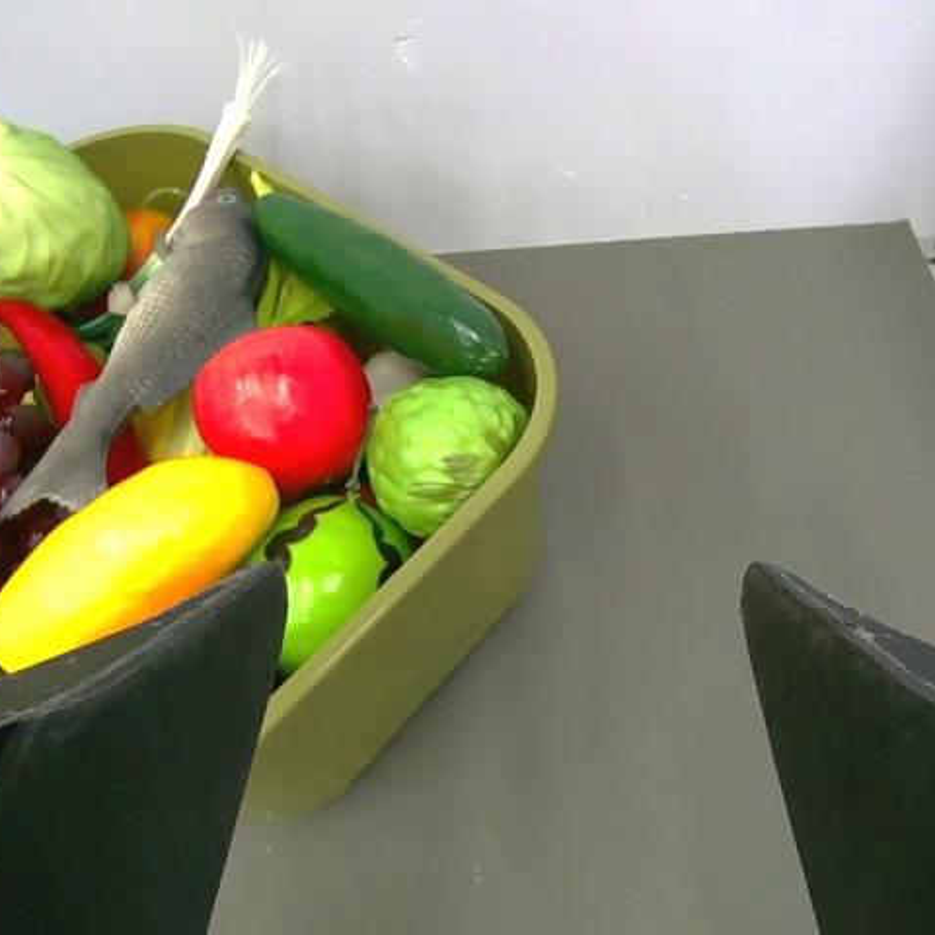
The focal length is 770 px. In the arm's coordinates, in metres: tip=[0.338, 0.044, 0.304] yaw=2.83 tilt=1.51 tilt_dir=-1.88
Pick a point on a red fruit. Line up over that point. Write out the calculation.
Red fruit: at (283, 398)
Going straight down, the gripper lands at: (570, 853)
Offset right in the picture ≈ -0.107 m
Offset up in the picture ≈ 0.141 m
Picture right, in the arm's axes = (cos(yaw), sin(yaw)) = (cos(2.83), sin(2.83)) = (-0.952, 0.307)
Picture up, in the arm's axes = (-sin(yaw), cos(yaw)) = (-0.307, -0.952)
Move = offset right × picture right + offset up × picture up = -0.107 × (-0.952, 0.307) + 0.141 × (-0.307, -0.952) = (0.059, -0.167) m
New position = tip + move = (0.338, 0.044) + (0.059, -0.167) = (0.397, -0.123) m
Distance to move = √(0.059² + (-0.167)²) = 0.177 m
Lined up already (within 0.02 m)? 0.177 ≥ 0.02, so no
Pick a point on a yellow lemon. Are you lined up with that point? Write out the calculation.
Yellow lemon: at (174, 526)
Going straight down, the gripper lands at: (570, 853)
Offset right in the picture ≈ -0.136 m
Offset up in the picture ≈ 0.078 m
Picture right, in the arm's axes = (cos(yaw), sin(yaw)) = (cos(2.83), sin(2.83)) = (-0.952, 0.307)
Picture up, in the arm's axes = (-sin(yaw), cos(yaw)) = (-0.307, -0.952)
Move = offset right × picture right + offset up × picture up = -0.136 × (-0.952, 0.307) + 0.078 × (-0.307, -0.952) = (0.106, -0.116) m
New position = tip + move = (0.338, 0.044) + (0.106, -0.116) = (0.444, -0.072) m
Distance to move = √(0.106² + (-0.116)²) = 0.157 m
Lined up (within 0.02 m)? 0.157 ≥ 0.02, so no
